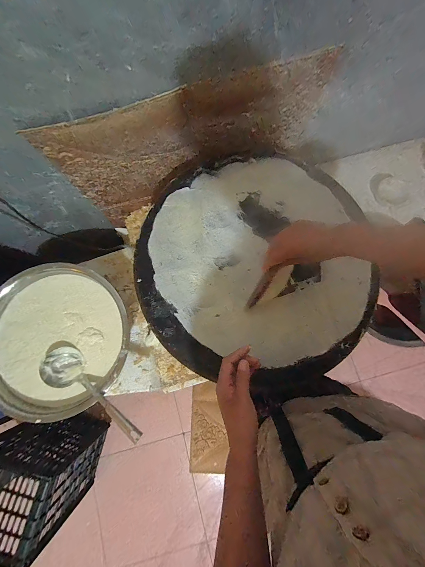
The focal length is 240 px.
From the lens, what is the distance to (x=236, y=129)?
611mm

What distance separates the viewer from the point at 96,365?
692 mm

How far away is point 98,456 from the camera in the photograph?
1.20m

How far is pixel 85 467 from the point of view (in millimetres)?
1074

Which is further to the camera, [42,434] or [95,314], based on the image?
[42,434]

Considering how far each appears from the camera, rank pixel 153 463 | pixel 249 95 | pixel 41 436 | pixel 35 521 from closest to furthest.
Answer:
pixel 249 95 < pixel 35 521 < pixel 41 436 < pixel 153 463

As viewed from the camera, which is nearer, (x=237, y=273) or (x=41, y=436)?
(x=237, y=273)

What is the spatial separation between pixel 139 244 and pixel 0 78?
0.34m

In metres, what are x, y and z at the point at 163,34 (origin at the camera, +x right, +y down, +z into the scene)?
(-0.080, -0.404, 0.385)

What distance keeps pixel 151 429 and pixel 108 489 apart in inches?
13.26

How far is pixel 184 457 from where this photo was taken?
1241 millimetres

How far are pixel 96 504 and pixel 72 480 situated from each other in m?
0.34

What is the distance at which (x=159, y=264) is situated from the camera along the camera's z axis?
53.4cm

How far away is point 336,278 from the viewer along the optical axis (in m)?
0.51

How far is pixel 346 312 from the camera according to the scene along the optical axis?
0.51 m

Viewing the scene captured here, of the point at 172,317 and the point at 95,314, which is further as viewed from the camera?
the point at 95,314

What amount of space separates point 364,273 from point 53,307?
0.82 m

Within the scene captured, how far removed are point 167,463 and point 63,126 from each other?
58.03 inches

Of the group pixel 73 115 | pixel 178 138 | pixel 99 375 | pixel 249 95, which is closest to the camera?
pixel 73 115

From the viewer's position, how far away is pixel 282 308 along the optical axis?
511mm

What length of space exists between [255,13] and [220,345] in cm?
58.6

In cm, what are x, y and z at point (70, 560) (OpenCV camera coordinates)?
(-60.8, 118.6, 101.7)

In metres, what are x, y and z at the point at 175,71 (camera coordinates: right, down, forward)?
(-0.069, -0.395, 0.443)
